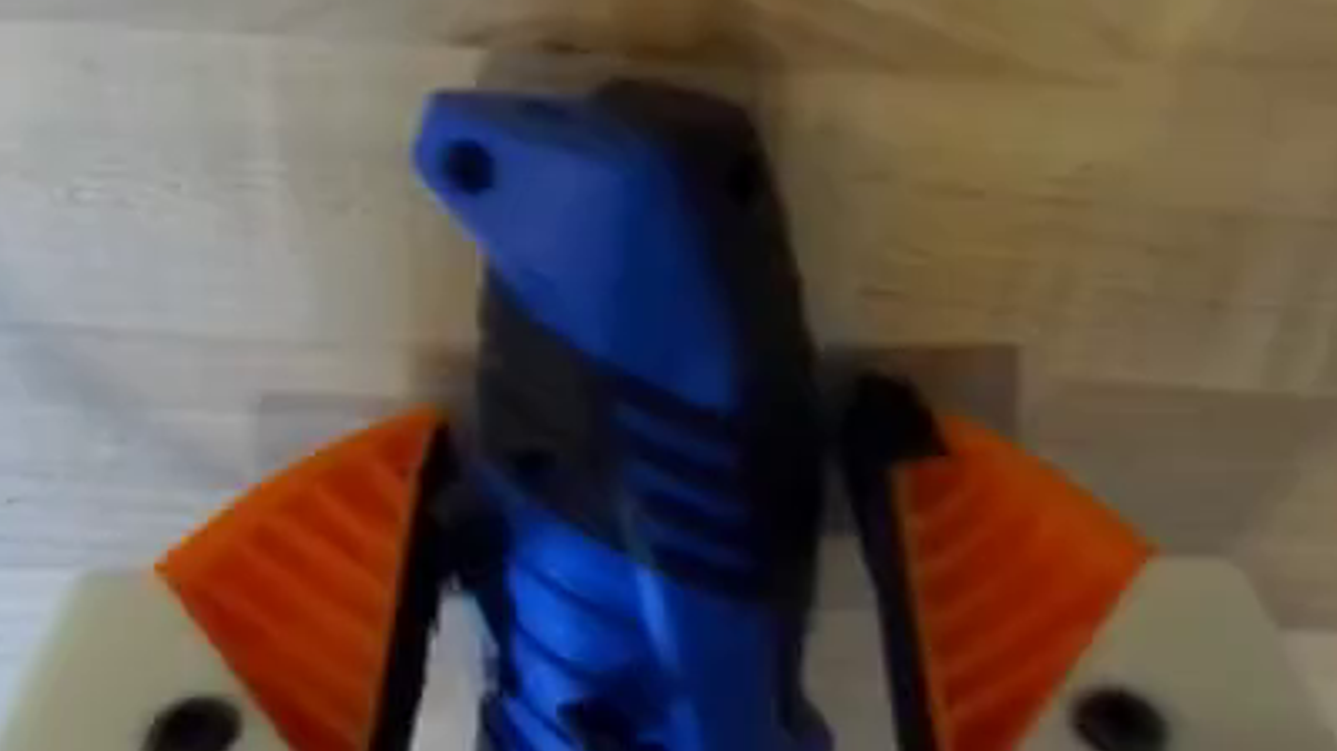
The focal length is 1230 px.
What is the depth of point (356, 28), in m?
0.18
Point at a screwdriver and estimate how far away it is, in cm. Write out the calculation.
Location: (628, 477)
Opposite edges: (452, 495), (819, 461)
Span in pixels = √((819 - 452)² + (495 - 461)²) = 369 px
Real span ≈ 5.7 cm
Depth = focal length × real span / span in pixels = 1230 × 5.7 / 369 = 19.0 cm
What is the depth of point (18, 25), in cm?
17.5
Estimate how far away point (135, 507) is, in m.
0.21
